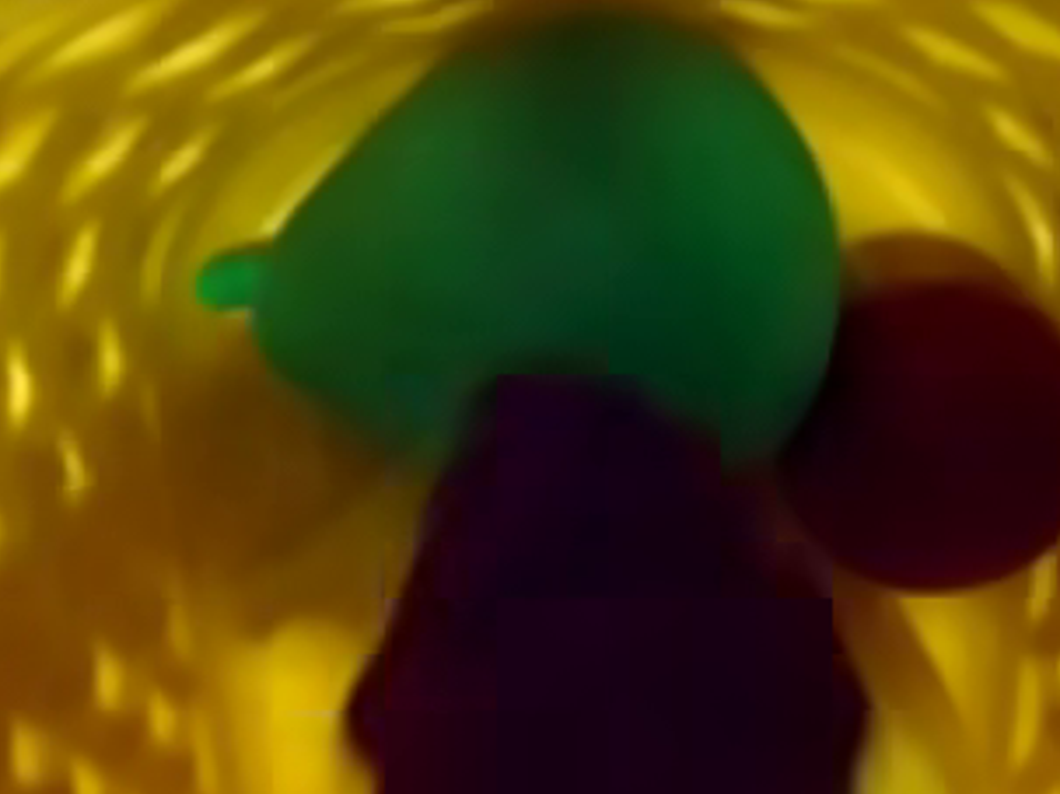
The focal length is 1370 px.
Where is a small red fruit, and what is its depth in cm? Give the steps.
Position in the image: (942, 417)
Edge pixels: (890, 585), (1014, 288)
Size in pixels = √((1014 - 890)² + (585 - 288)²) = 322 px
True size ≈ 4.7 cm
Depth = focal length · true size / size in pixels = 1370 · 4.7 / 322 = 20.0 cm
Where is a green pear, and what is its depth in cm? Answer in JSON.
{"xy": [554, 222], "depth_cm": 15.9}
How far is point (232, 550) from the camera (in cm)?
19.2
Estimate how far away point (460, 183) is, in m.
0.160
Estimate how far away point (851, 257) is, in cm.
19.8
